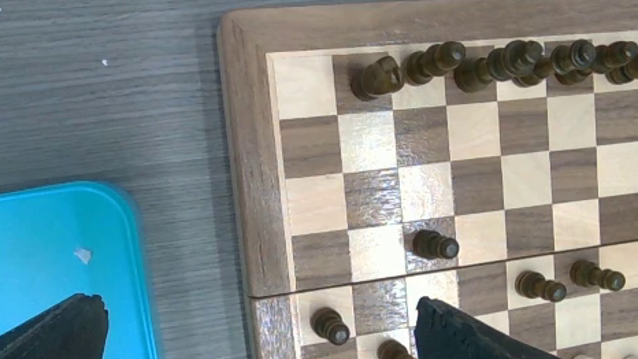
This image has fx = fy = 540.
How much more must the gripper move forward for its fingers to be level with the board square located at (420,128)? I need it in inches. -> About 6 inches
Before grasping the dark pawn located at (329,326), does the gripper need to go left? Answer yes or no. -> No
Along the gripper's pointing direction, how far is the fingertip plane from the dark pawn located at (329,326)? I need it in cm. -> About 5 centimetres
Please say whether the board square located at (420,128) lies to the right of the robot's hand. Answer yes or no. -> Yes
